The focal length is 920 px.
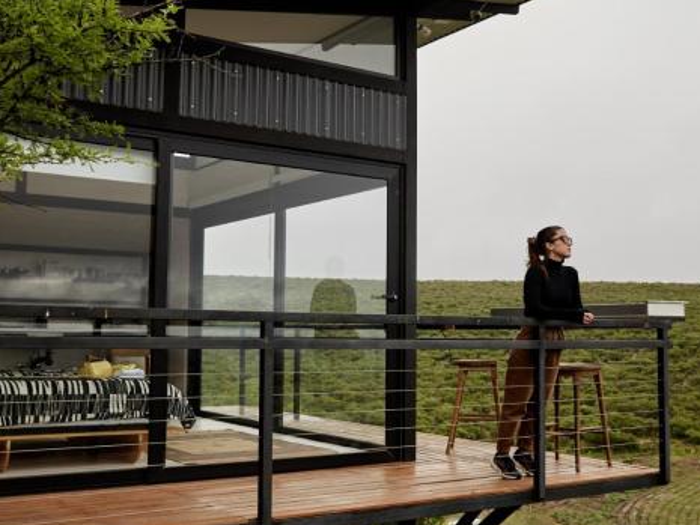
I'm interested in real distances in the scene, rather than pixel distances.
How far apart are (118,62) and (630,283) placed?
27.1 meters

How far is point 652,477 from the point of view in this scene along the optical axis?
5.84 m

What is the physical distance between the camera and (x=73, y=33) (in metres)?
3.07

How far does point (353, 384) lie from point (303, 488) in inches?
47.5

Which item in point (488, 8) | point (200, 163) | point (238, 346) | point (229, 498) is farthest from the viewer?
point (488, 8)

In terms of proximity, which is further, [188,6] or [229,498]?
[188,6]

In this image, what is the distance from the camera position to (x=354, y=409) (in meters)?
6.43

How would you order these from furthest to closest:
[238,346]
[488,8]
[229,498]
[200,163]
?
[488,8]
[200,163]
[229,498]
[238,346]

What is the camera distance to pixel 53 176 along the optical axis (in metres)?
5.48

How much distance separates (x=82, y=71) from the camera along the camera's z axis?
324cm

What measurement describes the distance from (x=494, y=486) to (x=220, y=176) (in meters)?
2.59

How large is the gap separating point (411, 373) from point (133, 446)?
2079mm

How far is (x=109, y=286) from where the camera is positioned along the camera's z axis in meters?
5.83

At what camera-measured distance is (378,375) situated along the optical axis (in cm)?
646

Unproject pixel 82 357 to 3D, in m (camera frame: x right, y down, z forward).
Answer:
(-2.11, 0.75, 7.27)

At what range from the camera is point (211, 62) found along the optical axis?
19.4 ft

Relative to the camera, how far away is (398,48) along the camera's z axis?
22.5ft

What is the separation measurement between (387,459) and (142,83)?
120 inches

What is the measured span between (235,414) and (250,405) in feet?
0.40

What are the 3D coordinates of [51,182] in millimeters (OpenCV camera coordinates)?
(-1792, -480, 5550)

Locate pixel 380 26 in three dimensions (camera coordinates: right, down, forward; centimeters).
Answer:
(22, -175, 681)

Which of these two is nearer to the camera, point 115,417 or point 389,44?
point 115,417

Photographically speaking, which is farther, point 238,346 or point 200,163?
point 200,163
